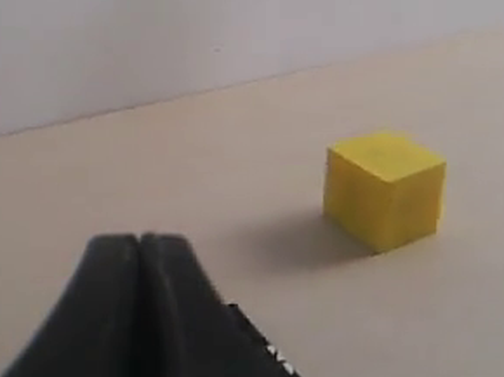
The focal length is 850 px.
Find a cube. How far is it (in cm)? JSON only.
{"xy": [386, 193], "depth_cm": 60.2}
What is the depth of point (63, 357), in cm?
8.3
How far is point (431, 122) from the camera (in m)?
0.807
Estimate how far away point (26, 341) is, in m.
0.528
